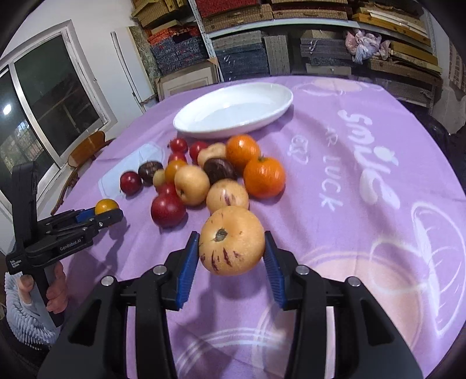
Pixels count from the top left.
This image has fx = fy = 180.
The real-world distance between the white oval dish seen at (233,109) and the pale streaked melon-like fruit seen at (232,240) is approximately 34.8 cm.
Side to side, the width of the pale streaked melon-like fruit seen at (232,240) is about 4.1 cm.
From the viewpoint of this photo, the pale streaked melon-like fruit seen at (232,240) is 10.0 cm away.
